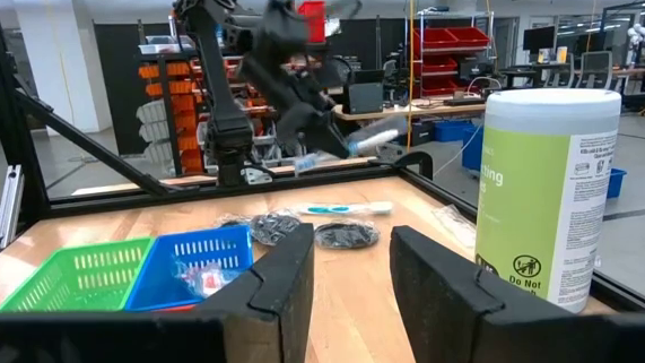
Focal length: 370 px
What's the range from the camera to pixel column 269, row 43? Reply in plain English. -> Maybe 18.6 in.
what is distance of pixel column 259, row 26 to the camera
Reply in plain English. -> Maybe 18.6 in.
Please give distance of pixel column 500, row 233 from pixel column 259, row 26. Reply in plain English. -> Around 14.7 in.
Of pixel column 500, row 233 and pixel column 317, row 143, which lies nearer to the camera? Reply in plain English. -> It looks like pixel column 500, row 233 is nearer.
